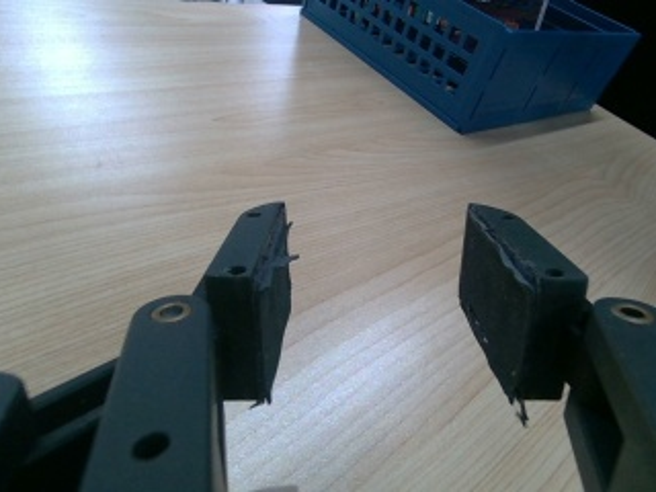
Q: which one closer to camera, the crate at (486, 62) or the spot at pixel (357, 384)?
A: spot at pixel (357, 384)
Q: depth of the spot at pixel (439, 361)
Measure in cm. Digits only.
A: 20.3
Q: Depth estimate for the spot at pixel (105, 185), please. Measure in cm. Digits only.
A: 23.6
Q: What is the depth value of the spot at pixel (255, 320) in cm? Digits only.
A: 8.1
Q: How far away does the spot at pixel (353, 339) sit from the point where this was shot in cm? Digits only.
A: 20.2
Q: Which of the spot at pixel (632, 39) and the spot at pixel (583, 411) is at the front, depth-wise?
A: spot at pixel (583, 411)
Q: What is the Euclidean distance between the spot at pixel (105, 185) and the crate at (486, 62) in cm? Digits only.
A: 28.6
